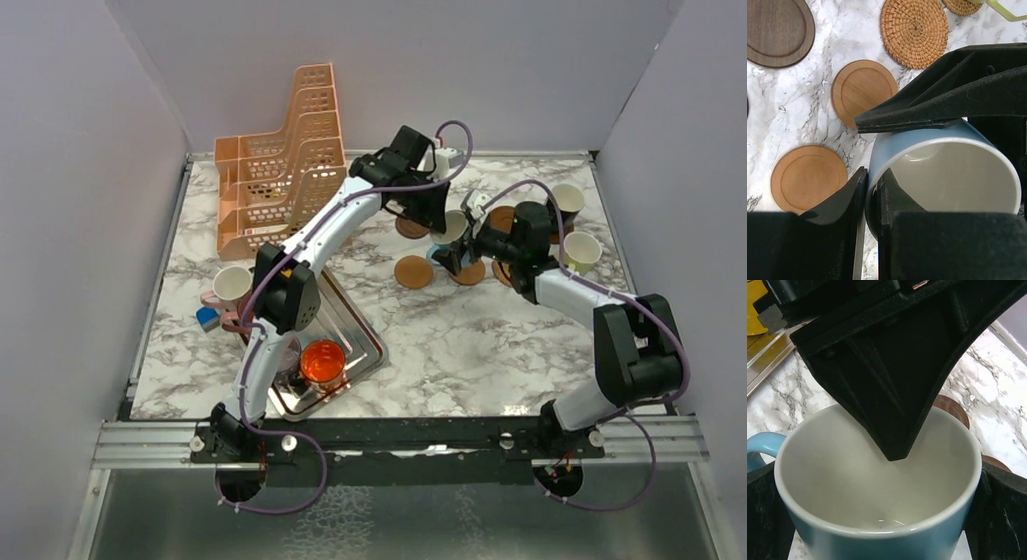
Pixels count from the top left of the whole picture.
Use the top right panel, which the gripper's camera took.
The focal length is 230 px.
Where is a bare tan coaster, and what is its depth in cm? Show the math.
Position in the image: (809, 178)
Opposite edges: (774, 199), (837, 154)
Apparent size = sqrt((837 - 774)^2 + (199 - 154)^2) = 77 px
Real size: about 8.9 cm
Depth = focal length * real size / apparent size = 230 * 8.9 / 77 = 26.6 cm
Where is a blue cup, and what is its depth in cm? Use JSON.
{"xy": [947, 175], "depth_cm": 17.9}
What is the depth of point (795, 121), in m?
0.266
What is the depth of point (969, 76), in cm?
12.9
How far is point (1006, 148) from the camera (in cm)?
13.2
